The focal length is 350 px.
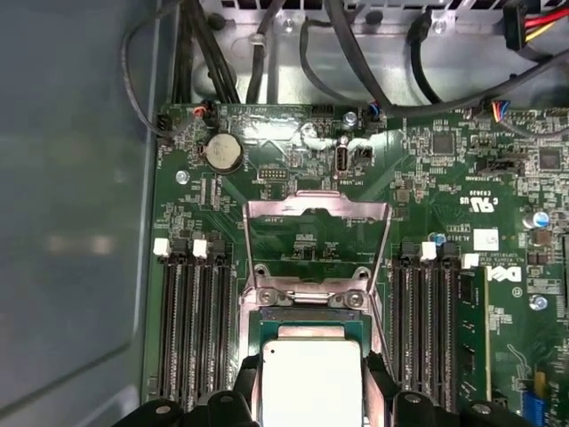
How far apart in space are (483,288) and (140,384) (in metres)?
0.182

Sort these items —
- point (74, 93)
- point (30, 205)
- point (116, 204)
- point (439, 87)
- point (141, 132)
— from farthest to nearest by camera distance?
1. point (439, 87)
2. point (141, 132)
3. point (116, 204)
4. point (74, 93)
5. point (30, 205)

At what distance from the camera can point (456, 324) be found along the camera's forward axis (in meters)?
0.182

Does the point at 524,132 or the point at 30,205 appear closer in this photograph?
the point at 30,205

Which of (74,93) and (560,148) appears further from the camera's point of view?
(560,148)

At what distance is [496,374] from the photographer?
7.23 inches

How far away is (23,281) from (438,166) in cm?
19.6

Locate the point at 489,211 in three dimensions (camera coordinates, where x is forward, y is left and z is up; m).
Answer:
(0.192, -0.113, 0.004)

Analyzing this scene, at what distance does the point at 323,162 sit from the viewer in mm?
199

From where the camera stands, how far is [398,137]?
198 mm

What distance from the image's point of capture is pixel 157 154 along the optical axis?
0.204m

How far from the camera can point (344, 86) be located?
0.713 ft

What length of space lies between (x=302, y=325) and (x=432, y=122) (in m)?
0.134

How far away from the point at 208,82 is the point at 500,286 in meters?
0.208

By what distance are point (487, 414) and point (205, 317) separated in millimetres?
136

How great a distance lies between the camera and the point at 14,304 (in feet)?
0.356

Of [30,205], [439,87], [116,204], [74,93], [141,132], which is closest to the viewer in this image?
[30,205]

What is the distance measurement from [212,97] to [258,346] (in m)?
0.152

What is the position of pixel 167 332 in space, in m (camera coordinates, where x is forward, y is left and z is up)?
(0.190, 0.063, -0.061)

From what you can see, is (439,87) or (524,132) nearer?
(524,132)

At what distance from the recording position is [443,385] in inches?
7.12

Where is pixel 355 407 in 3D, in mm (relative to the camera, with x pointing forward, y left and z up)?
(144, -30, -78)

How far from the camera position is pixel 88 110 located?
14.5 cm
